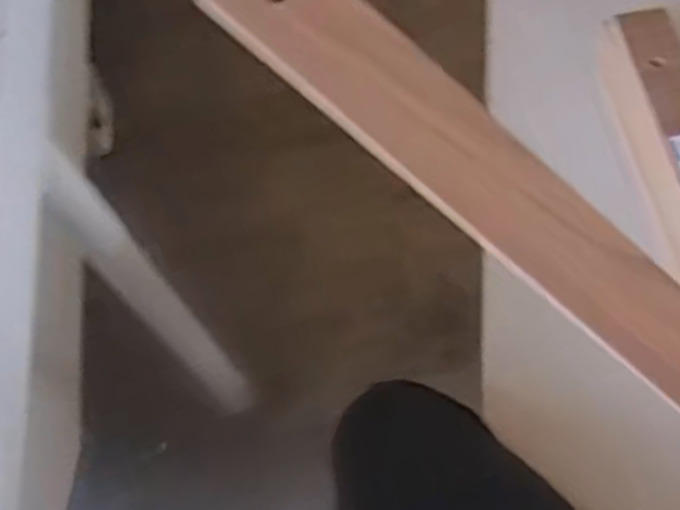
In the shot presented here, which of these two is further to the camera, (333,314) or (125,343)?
(333,314)

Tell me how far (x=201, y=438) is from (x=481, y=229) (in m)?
1.090

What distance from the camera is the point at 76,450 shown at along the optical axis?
1284 mm

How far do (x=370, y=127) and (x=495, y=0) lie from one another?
575 millimetres

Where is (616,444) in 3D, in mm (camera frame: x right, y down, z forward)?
(256, 175, 723)

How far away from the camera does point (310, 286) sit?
6.255 feet

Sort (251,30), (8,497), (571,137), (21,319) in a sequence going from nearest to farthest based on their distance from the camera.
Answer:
(251,30) → (8,497) → (21,319) → (571,137)

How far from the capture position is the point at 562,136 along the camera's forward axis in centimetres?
96.6

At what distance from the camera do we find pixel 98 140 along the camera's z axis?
1.669 meters

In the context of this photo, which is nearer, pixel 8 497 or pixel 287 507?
pixel 8 497

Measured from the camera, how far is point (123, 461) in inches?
54.97

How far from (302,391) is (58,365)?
58.4 centimetres

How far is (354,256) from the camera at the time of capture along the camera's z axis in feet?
6.071

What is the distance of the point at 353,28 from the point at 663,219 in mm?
461

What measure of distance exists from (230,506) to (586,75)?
0.980 metres

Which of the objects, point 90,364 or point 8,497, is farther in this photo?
point 90,364

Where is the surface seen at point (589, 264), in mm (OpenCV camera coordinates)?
(150, 5, 477)

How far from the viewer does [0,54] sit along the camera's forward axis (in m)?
0.673

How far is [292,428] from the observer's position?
151.9 centimetres

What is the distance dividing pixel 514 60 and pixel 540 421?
0.454 meters

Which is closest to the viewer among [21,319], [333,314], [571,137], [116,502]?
[21,319]

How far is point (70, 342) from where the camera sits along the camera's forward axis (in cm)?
133.2

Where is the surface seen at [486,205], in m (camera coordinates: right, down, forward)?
(0.088, -0.029, 0.481)
